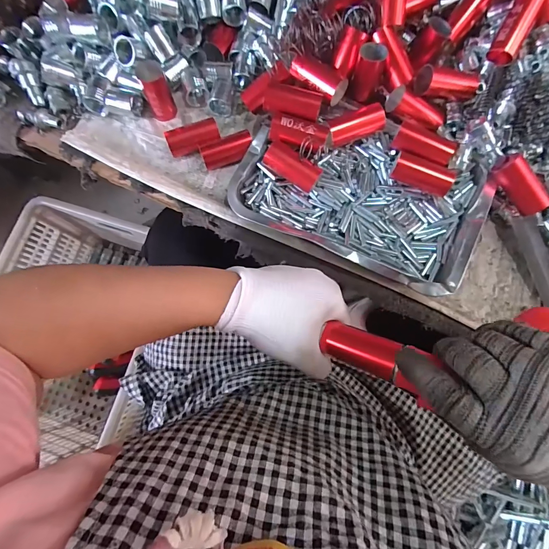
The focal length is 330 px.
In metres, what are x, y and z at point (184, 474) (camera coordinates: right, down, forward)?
(-0.053, 0.118, 0.197)

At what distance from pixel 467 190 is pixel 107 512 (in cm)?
41.5

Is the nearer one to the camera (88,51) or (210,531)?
(210,531)

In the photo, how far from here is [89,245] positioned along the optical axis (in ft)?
3.159

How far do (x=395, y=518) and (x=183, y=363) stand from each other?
33.6 cm

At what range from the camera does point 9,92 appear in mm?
416

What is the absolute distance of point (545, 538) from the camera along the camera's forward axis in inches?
26.24

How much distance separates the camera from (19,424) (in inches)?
7.63

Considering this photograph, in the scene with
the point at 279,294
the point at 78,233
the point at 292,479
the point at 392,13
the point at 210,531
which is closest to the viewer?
the point at 210,531

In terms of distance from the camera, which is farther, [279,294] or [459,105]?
[459,105]

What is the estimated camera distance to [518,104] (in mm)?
349

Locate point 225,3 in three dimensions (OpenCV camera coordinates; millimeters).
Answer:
(-59, -325, 398)

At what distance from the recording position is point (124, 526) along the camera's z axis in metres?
0.159

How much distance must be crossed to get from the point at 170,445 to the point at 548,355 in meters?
0.236

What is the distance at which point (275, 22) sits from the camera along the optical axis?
0.413 m

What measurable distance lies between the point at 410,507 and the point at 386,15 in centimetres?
44.8

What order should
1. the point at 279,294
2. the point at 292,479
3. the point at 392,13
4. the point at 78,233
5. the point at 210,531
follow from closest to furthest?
the point at 210,531 < the point at 292,479 < the point at 279,294 < the point at 392,13 < the point at 78,233

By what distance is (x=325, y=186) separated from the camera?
1.226 feet

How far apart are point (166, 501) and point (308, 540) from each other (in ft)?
0.254

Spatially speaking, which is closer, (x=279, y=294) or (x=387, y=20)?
(x=279, y=294)

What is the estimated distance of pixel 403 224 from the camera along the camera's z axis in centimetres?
36.7

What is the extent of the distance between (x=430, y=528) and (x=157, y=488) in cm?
16.7

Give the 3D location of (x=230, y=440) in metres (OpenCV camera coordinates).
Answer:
(-0.030, 0.114, 0.228)
